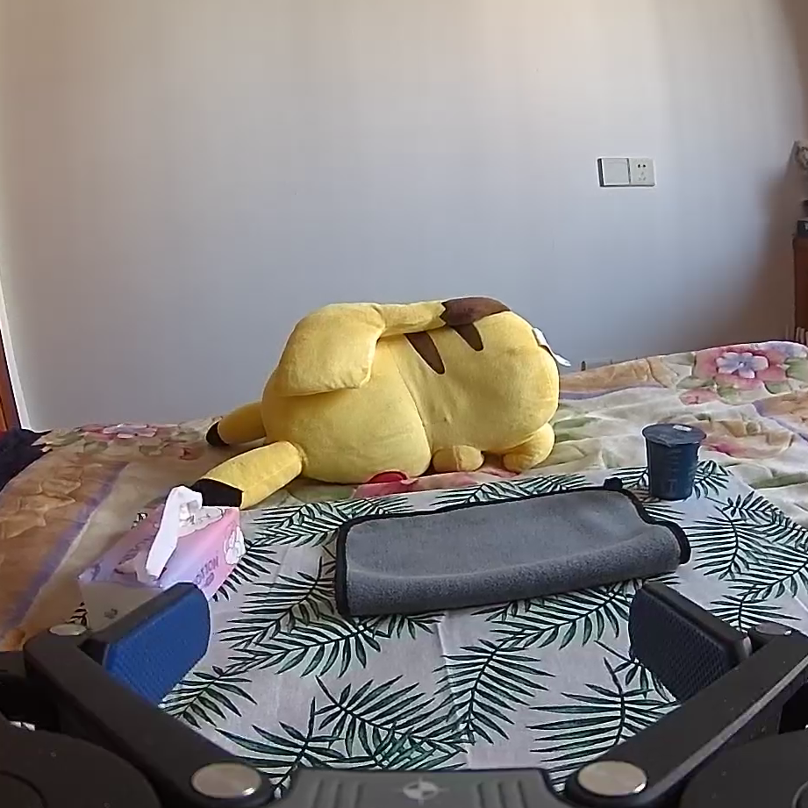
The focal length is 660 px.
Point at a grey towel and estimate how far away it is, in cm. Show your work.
Position in the image: (506, 550)
Endpoints: (334, 576), (678, 527)
Size in the image = √((678 - 334)² + (576 - 527)²) = 347 px
True size ≈ 28.6 cm
Distance from the camera = focal length × true size / size in the image = 660 × 28.6 / 347 = 54.4 cm
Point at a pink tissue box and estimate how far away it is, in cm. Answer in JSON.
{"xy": [182, 554], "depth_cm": 49.6}
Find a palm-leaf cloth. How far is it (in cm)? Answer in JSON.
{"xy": [418, 673], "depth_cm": 41.9}
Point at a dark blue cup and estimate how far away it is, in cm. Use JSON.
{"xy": [673, 460], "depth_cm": 62.8}
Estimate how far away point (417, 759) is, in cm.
34.3
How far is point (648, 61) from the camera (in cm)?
159.4
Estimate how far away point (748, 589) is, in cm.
47.0
